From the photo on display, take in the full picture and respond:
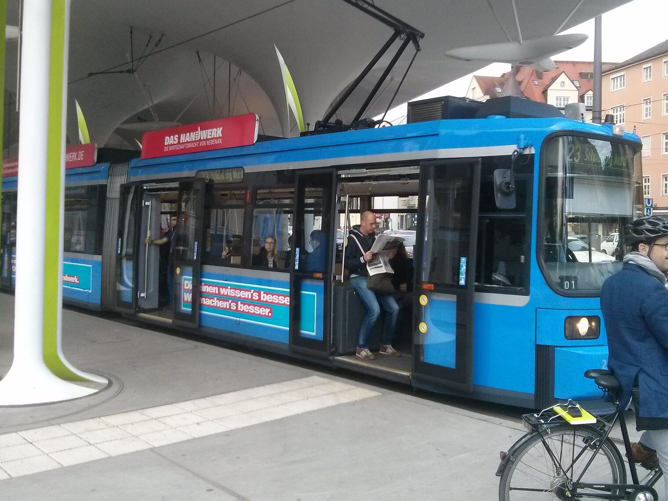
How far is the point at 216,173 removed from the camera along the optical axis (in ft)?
31.4

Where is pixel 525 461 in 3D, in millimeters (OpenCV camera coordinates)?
(1013, 1117, 3531)

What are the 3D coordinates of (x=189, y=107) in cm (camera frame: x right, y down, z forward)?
(-814, -804, 3753)

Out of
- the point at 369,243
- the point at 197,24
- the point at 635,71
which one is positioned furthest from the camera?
the point at 635,71

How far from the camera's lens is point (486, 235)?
20.5 ft

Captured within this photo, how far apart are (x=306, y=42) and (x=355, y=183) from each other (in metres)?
13.6

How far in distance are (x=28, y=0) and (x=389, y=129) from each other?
396cm

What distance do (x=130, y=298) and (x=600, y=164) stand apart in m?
8.07

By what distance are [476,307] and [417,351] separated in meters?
0.78

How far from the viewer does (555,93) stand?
242 ft

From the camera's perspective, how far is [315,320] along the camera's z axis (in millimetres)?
7875

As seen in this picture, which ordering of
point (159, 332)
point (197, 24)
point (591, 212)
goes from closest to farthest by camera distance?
point (591, 212)
point (159, 332)
point (197, 24)

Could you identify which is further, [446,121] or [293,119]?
[293,119]

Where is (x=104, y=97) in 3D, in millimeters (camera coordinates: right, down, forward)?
(-11226, -7487, 32625)

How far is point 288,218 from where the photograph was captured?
842 cm

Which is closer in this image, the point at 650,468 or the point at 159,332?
the point at 650,468

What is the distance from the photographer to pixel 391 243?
8.23 meters

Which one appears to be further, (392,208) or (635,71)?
(635,71)

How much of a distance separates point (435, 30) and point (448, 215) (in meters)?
15.8

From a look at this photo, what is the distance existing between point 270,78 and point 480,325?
19.1 meters

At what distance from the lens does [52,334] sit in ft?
22.9

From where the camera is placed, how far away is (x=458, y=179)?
6.34 m

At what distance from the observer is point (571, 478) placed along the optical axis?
360 centimetres
